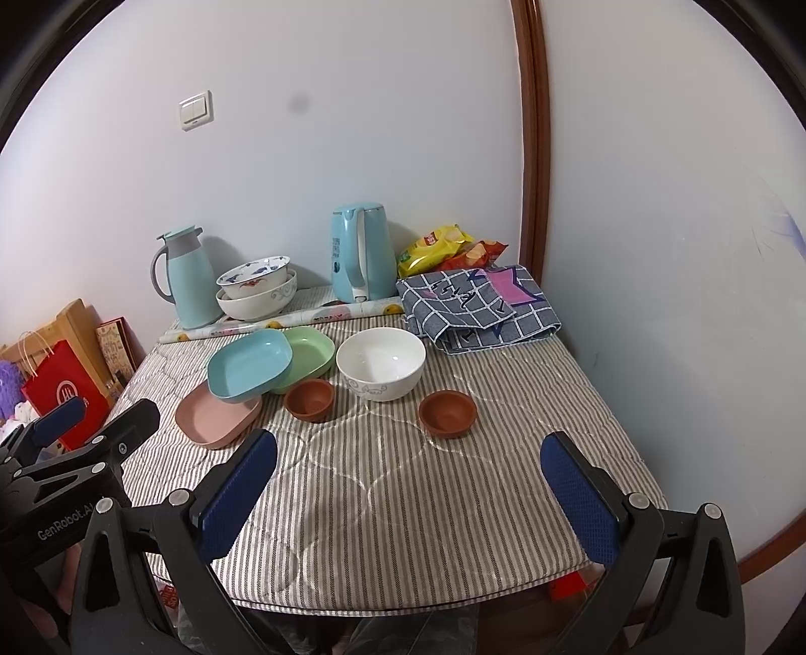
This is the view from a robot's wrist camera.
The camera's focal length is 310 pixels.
Is the blue electric kettle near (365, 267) over 6.4 centimetres wide?
Options: Yes | No
Answer:
Yes
camera fixed. does the blue thermos jug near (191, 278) move left or right to get centred horizontally?
Options: left | right
Answer:
right
Compared with the blue electric kettle, is the blue thermos jug on the right or the left in the picture?
Options: right | left
Answer:
left
left or right: which way does the blue thermos jug go to reach the white patterned bowl near (382, 362)?
Options: left | right
Answer:
right
